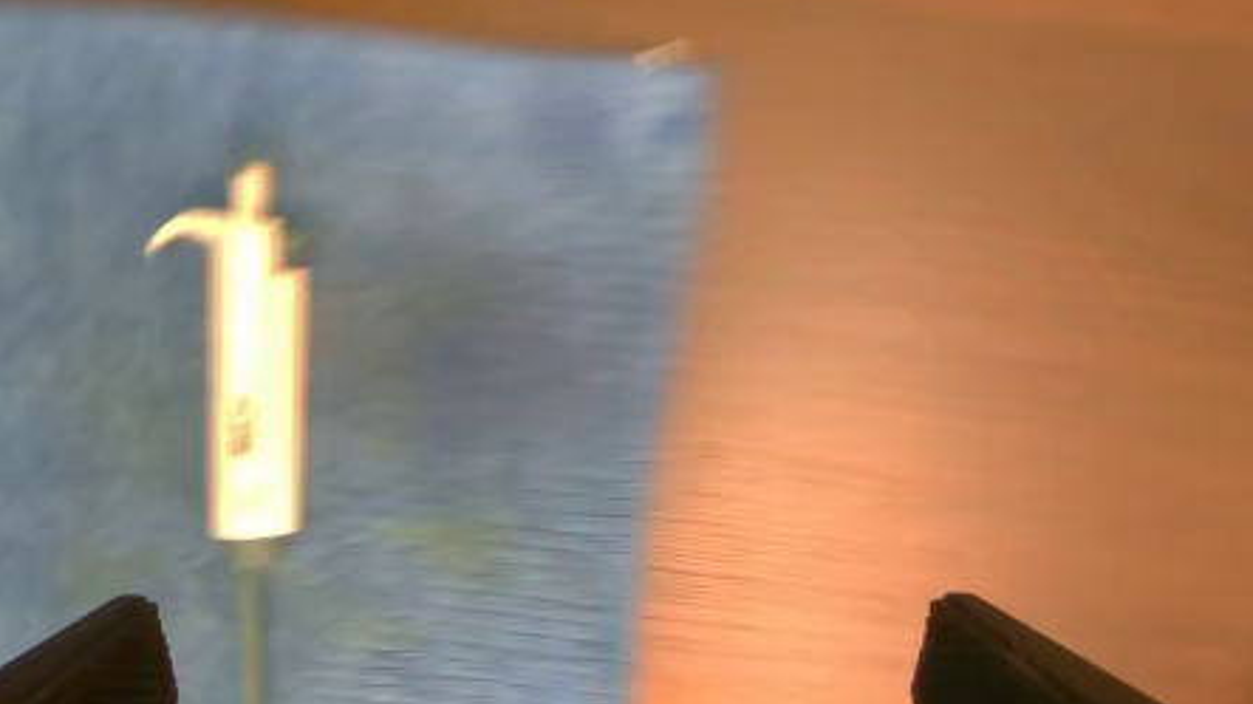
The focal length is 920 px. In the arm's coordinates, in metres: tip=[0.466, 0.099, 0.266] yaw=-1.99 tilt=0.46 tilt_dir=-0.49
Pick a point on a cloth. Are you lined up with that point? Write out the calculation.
Cloth: at (487, 168)
Spot straight below the gripper: (539, 403)
Gap right in the picture ~ -0.022 m
Gap up in the picture ~ 0.091 m
Picture right, in the arm's axes = (cos(yaw), sin(yaw)) = (cos(-1.99), sin(-1.99)) = (-0.407, -0.913)
Picture up, in the arm's axes = (-sin(yaw), cos(yaw)) = (0.913, -0.407)
Move = gap right * picture right + gap up * picture up = -0.022 * (-0.407, -0.913) + 0.091 * (0.913, -0.407) = (0.092, -0.017) m
Target = tip + move = (0.466, 0.099) + (0.092, -0.017) = (0.558, 0.082) m
Distance to move = sqrt(0.092**2 + (-0.017)**2) = 0.094 m
Lined up (within 0.02 m)? 0.094 >= 0.02, so no
